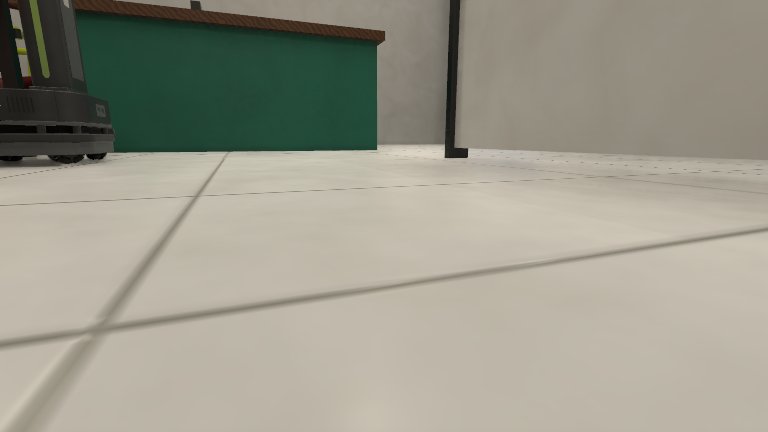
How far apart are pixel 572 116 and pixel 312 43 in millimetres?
2186

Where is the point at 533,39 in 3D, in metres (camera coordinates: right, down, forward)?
(0.519, -0.613, 1.277)

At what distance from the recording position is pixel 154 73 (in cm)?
243.4

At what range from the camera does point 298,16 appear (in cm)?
558.9

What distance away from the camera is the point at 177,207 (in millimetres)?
490

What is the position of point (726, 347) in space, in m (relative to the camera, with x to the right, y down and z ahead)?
(0.151, 0.058, 0.162)

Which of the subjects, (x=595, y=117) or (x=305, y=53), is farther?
(x=305, y=53)

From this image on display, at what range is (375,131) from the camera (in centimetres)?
305.6

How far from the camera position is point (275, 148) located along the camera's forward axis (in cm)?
279.7

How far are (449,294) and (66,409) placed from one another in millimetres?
173

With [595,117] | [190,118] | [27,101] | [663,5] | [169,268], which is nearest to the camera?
[169,268]

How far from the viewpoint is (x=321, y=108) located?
9.395ft

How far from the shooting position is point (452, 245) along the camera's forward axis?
12.46 inches

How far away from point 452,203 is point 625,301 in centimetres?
32.6

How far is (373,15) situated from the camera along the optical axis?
235.67 inches

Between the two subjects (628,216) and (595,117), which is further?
(595,117)

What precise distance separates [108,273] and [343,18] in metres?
6.433

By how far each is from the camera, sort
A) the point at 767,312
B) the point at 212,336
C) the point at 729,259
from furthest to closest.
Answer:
1. the point at 729,259
2. the point at 767,312
3. the point at 212,336

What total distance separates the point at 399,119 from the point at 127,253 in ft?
21.163

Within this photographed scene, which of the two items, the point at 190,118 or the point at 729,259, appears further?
the point at 190,118

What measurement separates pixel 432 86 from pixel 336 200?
6.536 metres

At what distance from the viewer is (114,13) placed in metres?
2.276

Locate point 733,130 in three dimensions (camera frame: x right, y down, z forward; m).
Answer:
(0.741, -0.181, 0.779)
